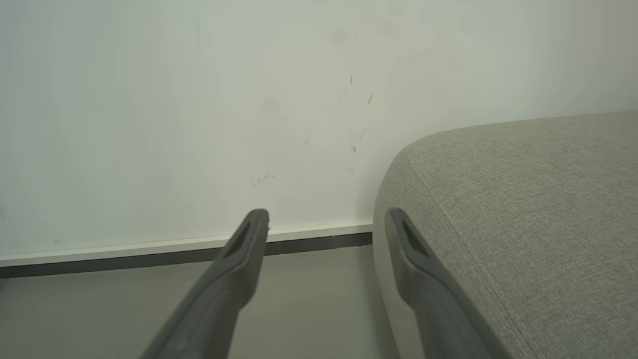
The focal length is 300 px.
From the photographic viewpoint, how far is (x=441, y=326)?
0.200ft

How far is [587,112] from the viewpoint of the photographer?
20.67 inches

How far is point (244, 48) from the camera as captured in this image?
1.571ft

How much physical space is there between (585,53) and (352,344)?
2.152ft

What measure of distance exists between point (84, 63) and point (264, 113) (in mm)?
288

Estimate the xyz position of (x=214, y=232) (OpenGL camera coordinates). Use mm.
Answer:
(-232, -119, -646)

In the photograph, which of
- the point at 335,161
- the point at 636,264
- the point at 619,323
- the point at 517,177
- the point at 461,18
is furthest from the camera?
the point at 335,161

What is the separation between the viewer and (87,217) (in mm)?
619

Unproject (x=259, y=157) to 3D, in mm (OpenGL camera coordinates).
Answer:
(-112, 41, -565)

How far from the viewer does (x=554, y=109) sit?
52.4 centimetres

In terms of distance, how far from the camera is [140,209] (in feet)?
2.016

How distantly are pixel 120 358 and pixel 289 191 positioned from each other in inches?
17.19

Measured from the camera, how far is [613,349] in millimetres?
133

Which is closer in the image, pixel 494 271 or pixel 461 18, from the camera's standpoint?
pixel 494 271

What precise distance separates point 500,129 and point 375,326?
387 mm

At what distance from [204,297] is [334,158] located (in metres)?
0.504

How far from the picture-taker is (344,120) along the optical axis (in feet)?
1.751

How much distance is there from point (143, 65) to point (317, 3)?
29.1 cm

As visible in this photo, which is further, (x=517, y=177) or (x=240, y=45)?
(x=240, y=45)

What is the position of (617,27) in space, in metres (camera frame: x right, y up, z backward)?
(0.505, 0.262, -0.454)

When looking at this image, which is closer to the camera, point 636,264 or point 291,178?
point 636,264

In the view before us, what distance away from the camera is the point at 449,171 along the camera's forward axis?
31.4cm

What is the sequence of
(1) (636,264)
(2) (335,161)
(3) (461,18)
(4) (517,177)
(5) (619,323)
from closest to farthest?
(5) (619,323), (1) (636,264), (4) (517,177), (3) (461,18), (2) (335,161)
